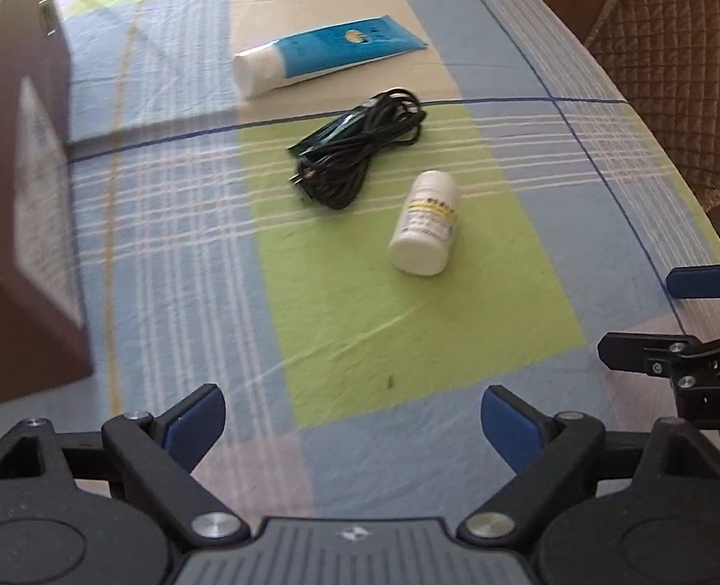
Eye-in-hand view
Which is closer to where the photo was taken from, the point at [311, 169] or the point at [395, 462]? Use a full sentence.
Depth-wise, of the point at [311, 169] and the point at [395, 462], the nearer is the point at [395, 462].
Does the point at [225, 347] lie farther from the camera than the point at [471, 99]? True or false?
false
Can you see whether the point at [297, 118] or the point at [415, 375] is farther from the camera? Use a full sentence.
Comparing the point at [297, 118] with the point at [415, 375], the object at greater depth is the point at [297, 118].
Work out how far the point at [541, 267] is from the camera's viewpoint. Use a full sentence.
The picture puts the point at [541, 267] at a depth of 230 millimetres.
